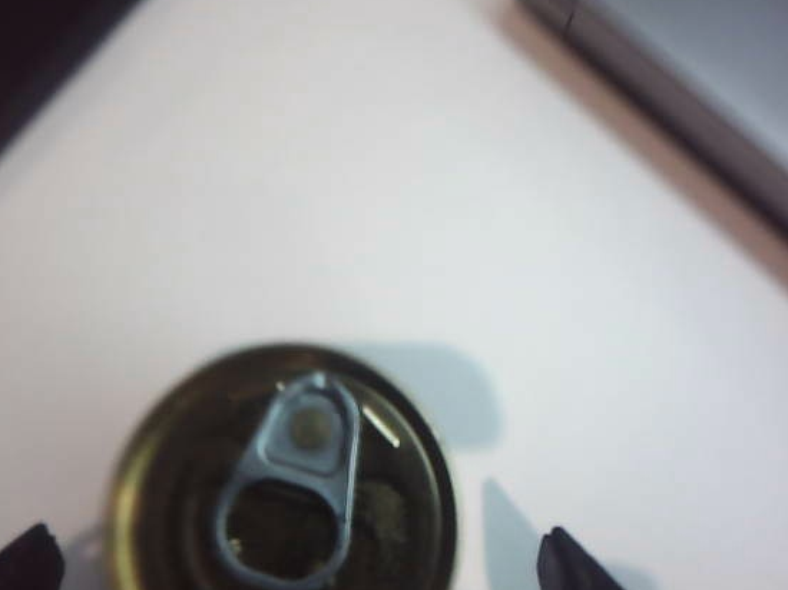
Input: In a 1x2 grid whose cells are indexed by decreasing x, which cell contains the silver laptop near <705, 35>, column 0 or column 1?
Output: Column 0.
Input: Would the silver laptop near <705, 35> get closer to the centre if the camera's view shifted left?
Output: No.
